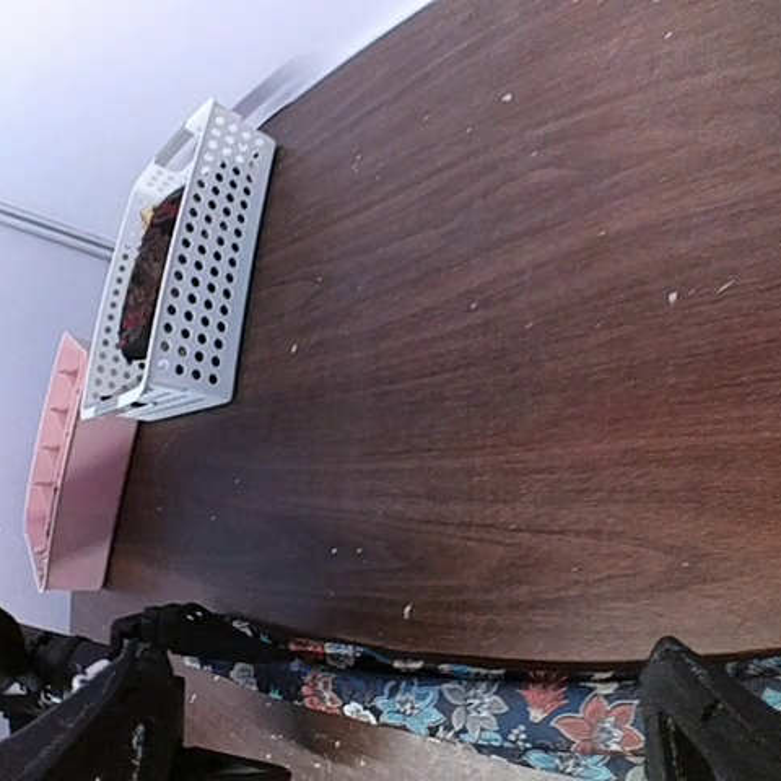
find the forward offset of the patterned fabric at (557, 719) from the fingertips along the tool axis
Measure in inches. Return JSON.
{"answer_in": 2.1}
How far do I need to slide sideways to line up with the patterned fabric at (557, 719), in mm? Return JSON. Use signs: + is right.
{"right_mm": 61}
